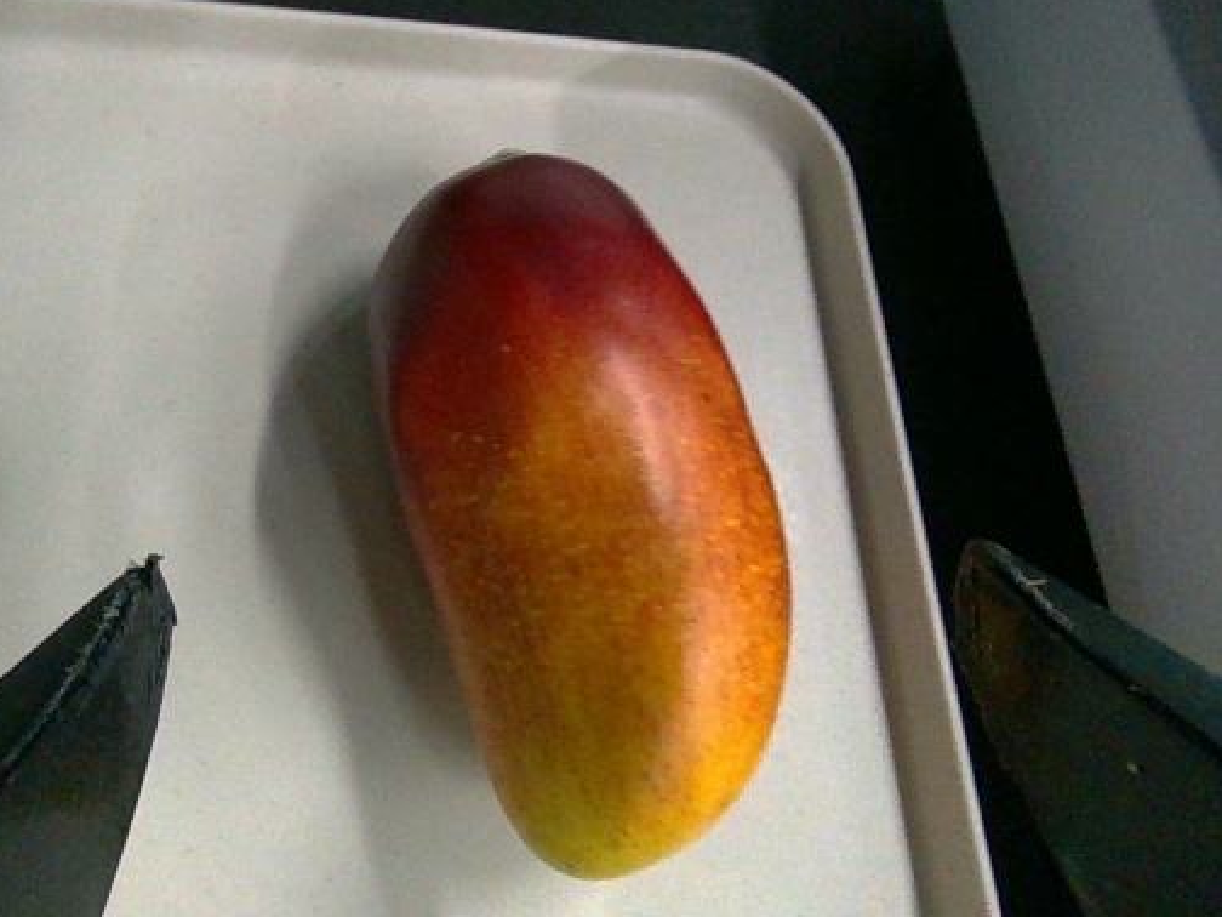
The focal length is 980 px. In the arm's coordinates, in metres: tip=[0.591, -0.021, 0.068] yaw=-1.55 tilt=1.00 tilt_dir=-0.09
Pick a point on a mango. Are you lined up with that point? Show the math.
Mango: at (585, 505)
Where the gripper would land if lowered straight down: (490, 647)
Gap right in the image: about 0.011 m
Gap up in the image: about 0.017 m
Image right, in the arm's axes = (cos(yaw), sin(yaw)) = (cos(-1.55), sin(-1.55)) = (0.021, -1.000)
Image up, in the arm's axes = (-sin(yaw), cos(yaw)) = (1.000, 0.021)
Move = gap right * image right + gap up * image up = 0.011 * (0.021, -1.000) + 0.017 * (1.000, 0.021) = (0.017, -0.011) m
New position = tip + move = (0.591, -0.021) + (0.017, -0.011) = (0.608, -0.032) m
Distance to move = sqrt(0.017^2 + (-0.011)^2) = 0.02025 m
Lined up (within 0.02 m)? 0.02025 >= 0.02, so no
